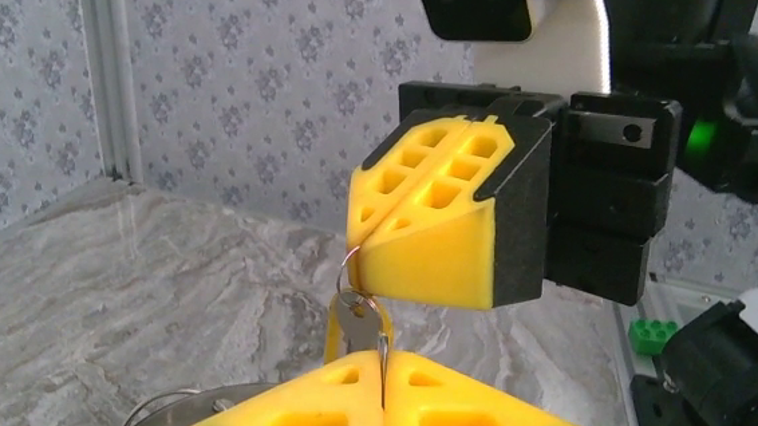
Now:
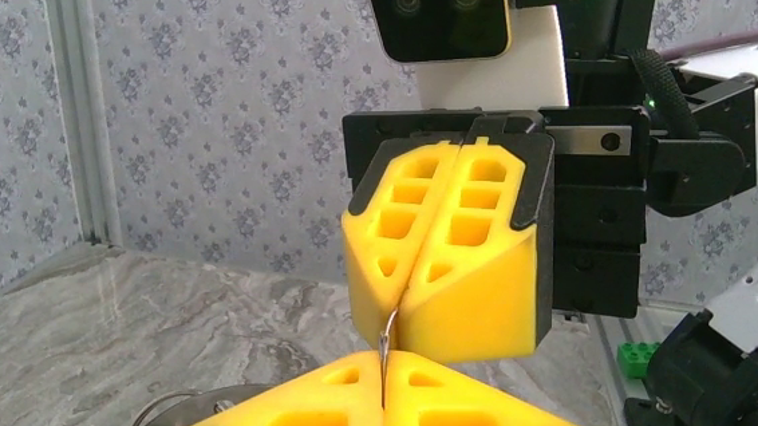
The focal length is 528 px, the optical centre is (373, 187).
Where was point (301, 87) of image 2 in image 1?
[330, 35]
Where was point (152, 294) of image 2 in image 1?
[171, 235]
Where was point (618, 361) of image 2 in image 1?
[629, 336]
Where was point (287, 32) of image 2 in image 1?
out of view
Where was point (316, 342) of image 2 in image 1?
[330, 295]
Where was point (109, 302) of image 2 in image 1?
[129, 240]
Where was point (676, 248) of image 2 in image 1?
[701, 228]
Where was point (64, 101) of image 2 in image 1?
[89, 33]
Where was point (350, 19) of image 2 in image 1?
out of view
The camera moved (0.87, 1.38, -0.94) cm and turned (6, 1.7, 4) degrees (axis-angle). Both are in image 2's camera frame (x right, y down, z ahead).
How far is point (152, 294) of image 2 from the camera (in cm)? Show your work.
In image 1: (171, 235)
Lens distortion: small
Corrected for the turn = (171, 235) rotated by (-6, -1.7, -4) degrees = (155, 307)
Parallax in y = 307 - 294 = 13 px
Pixels from centre = 307 - 187 = 120 px
Depth = (focal length × move down - pixels from centre × move ahead) / parallax = (528 × 1.38 - 120 × (-0.94)) / 13 = (728.64 - (-112.8)) / 13 = 841.44 / 13 = 64.7 cm
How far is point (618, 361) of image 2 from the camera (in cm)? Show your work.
In image 1: (629, 336)
Lens distortion: small
Corrected for the turn = (629, 336) rotated by (-6, -1.7, -4) degrees = (630, 377)
Parallax in y = 377 - 361 = 16 px
Pixels from centre = 377 - 187 = 190 px
Depth = (focal length × move down - pixels from centre × move ahead) / parallax = (528 × 1.38 - 190 × (-0.94)) / 16 = (728.64 - (-178.6)) / 16 = 907.24 / 16 = 56.7 cm
